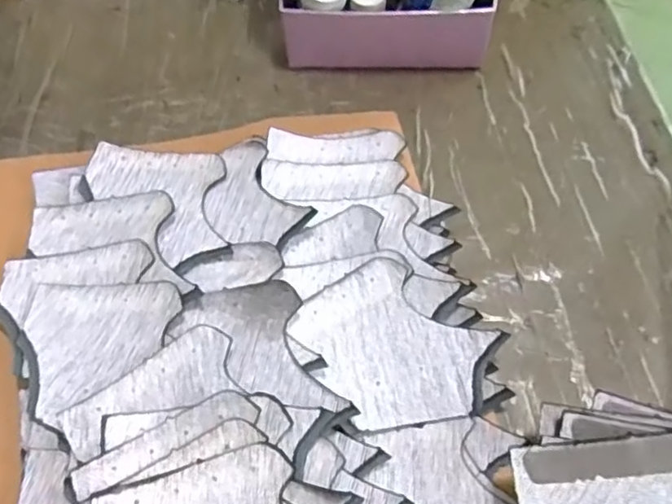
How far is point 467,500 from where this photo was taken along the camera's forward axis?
1.123 ft

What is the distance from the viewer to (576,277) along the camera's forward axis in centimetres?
42.4

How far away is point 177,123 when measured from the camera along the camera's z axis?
51.3cm

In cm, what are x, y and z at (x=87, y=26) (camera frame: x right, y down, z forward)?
(-23.1, -21.0, 57.3)

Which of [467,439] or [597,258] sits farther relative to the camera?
[597,258]

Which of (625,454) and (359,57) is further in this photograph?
(359,57)

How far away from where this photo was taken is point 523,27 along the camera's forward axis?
54.3cm

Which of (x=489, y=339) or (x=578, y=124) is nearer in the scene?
(x=489, y=339)

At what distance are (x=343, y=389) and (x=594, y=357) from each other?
162 millimetres

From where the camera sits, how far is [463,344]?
37.7 centimetres

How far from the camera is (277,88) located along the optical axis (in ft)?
1.723

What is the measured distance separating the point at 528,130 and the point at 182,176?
266 mm

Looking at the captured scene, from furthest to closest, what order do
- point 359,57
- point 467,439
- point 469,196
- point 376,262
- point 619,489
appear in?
point 359,57, point 469,196, point 376,262, point 467,439, point 619,489

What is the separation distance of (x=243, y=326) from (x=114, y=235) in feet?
0.388

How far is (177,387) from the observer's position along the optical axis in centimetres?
35.6

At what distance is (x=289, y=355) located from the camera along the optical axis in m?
0.364

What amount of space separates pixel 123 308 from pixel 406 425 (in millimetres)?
188

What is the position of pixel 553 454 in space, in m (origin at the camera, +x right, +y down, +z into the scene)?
(0.108, 0.101, 0.313)

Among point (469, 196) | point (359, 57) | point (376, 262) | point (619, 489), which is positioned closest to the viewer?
point (619, 489)

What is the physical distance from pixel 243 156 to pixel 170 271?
4.17 inches

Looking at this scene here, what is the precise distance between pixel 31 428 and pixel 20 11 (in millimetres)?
424

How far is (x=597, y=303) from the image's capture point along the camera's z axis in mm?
415

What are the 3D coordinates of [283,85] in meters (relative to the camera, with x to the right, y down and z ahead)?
(-0.045, -0.141, 0.528)
